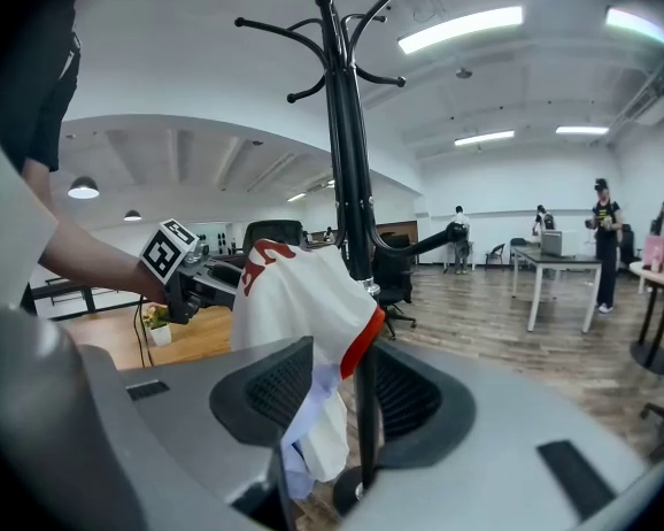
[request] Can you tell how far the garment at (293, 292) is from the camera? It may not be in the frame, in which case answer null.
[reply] About 197 millimeters
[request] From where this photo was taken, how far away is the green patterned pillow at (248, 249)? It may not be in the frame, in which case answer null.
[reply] null
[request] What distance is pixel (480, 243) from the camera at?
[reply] About 3579 millimeters
